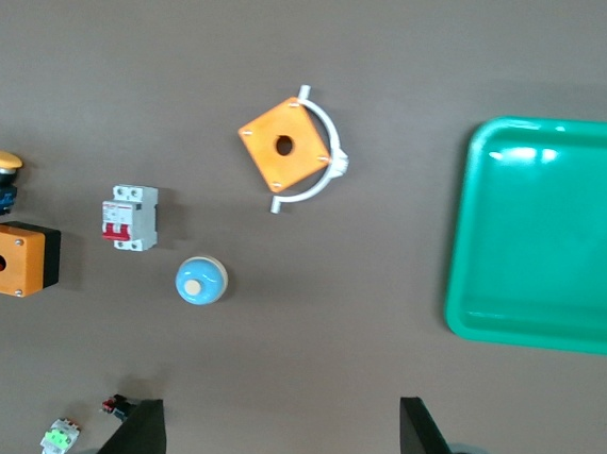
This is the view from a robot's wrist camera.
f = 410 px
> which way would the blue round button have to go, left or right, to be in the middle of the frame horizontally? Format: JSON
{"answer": "right"}
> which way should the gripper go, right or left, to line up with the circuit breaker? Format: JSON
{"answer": "left"}
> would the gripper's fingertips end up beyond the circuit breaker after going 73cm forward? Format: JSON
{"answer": true}
